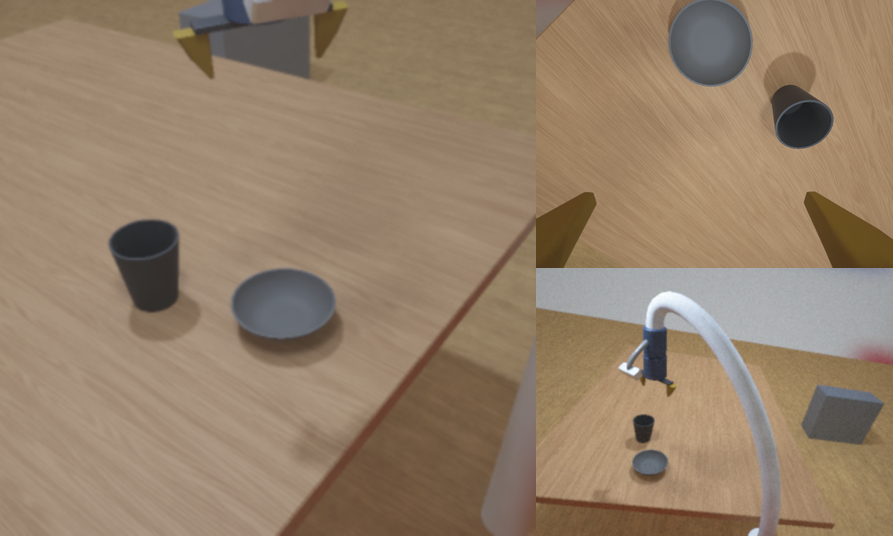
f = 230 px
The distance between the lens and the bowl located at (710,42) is 0.34 m.
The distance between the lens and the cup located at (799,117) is 0.39 m.
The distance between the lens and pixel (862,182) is 0.50 m.
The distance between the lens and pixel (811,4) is 0.32 m.
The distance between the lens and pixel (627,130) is 0.44 m.
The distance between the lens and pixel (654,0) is 0.32 m.
